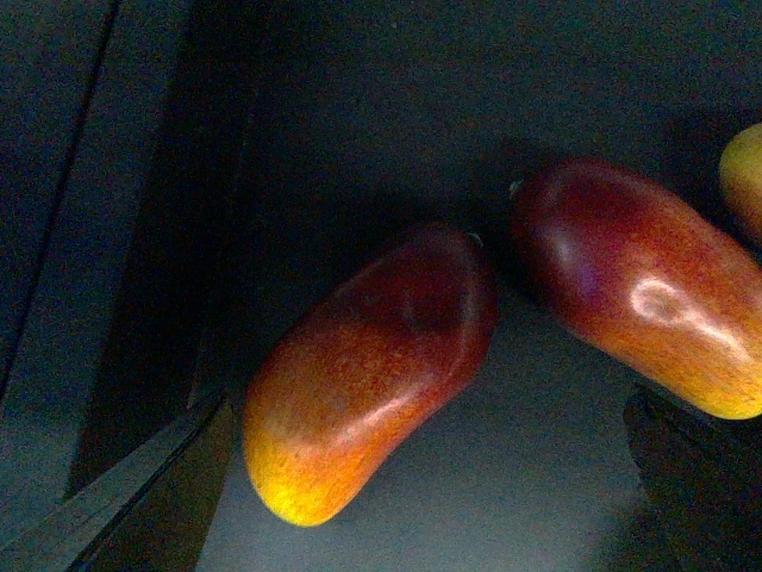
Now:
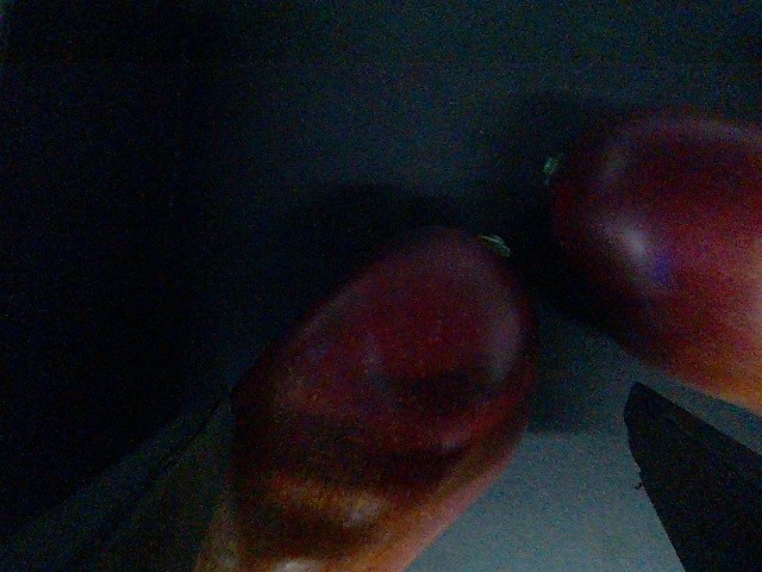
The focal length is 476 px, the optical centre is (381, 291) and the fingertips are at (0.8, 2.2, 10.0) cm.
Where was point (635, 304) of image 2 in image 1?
[556, 283]
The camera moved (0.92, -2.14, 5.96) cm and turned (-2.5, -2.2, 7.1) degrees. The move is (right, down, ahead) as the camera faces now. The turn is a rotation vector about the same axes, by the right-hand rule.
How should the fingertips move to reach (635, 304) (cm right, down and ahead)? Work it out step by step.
Same point in image 1: (556, 283)
Lens distortion: small
Corrected for the turn = (556, 283) rotated by (2.5, 2.2, -7.1) degrees = (574, 239)
Shift in y = 239 - 304 = -65 px
Pixels from centre = 239 - 291 = -52 px
Depth = (focal length * move down - pixels from centre * move ahead) / shift = (476 * (-2.14) - (-52) * 5.96) / (-65) = (-1018.64 - (-309.92)) / (-65) = -708.72 / (-65) = 10.9 cm
Right of the camera = (x - centre x) * depth / focal length = (635 - 381) * 10.9 / 476 = 5.8 cm
Down from the camera = (y - centre y) * depth / focal length = (304 - 291) * 10.9 / 476 = 0.3 cm
Offset = (right, down, depth) - fingertips = (5.8, 0.3, 10.9) - (0.8, 2.2, 10.0) = (5.0, -1.9, 0.9) cm
Would closing now pinch that exact spot? no
